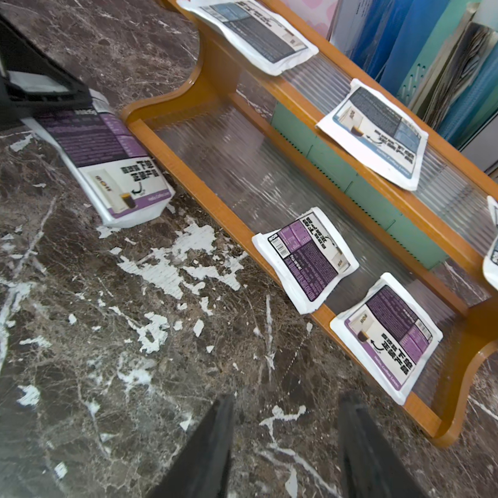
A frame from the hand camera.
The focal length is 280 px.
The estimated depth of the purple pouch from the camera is 21.9 cm.
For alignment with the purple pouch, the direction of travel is left.
